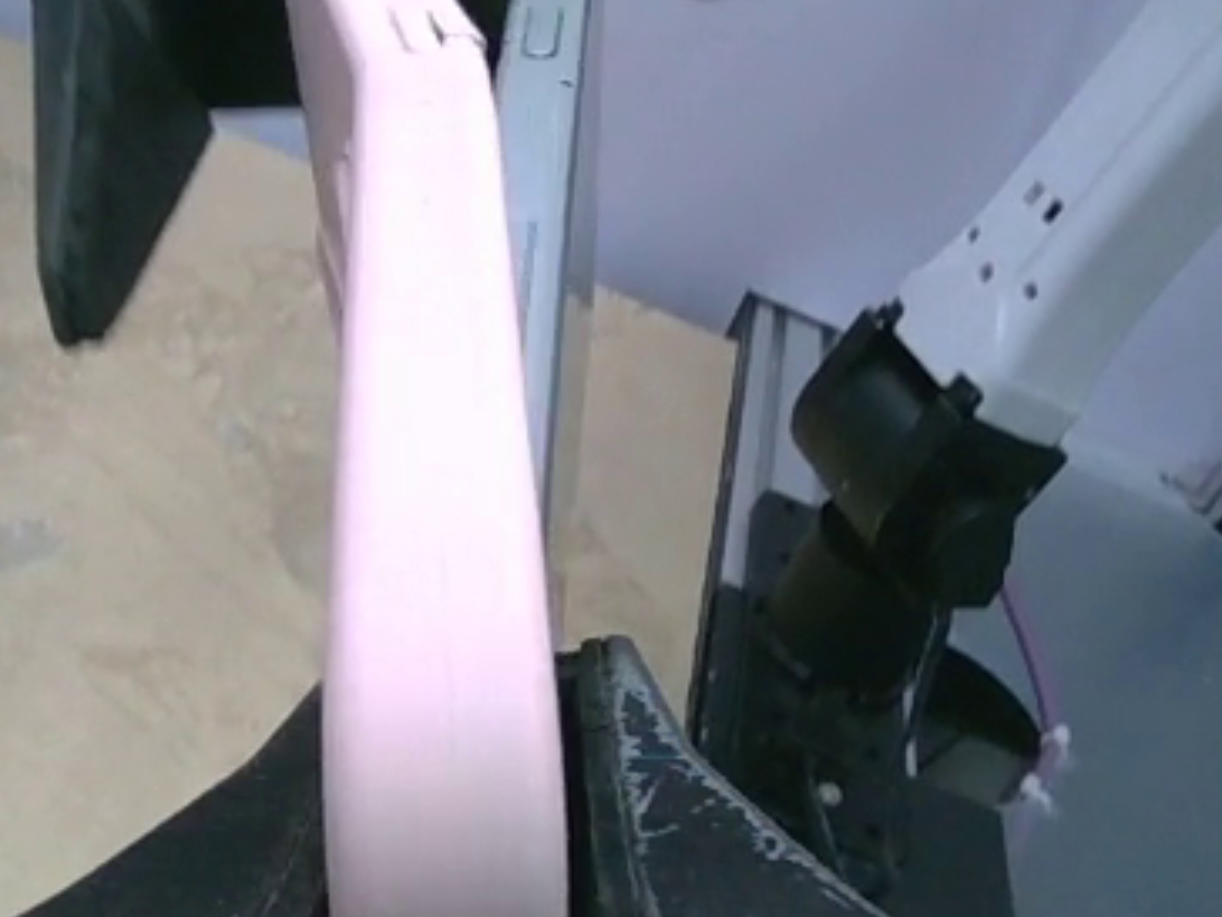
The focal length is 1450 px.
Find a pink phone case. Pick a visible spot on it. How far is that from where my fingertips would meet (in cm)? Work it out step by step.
Where the fingertips would meet: pixel (499, 668), depth ~ 14.8 cm
Pink phone case: pixel (441, 629), depth ~ 8.1 cm
Forward = object depth - fingertip depth = 8.1 - 14.8 = -6.7 cm
Right of the fingertips ~ 0.0 cm
Down from the fingertips ~ -1.3 cm
Distance = sqrt(forward**2 + right**2 + down**2) = sqrt((-6.7)**2 + 0.0**2 + (-1.3)**2) = 6.8 cm
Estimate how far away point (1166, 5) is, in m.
0.446
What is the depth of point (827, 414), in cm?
52.2
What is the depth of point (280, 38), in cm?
23.2
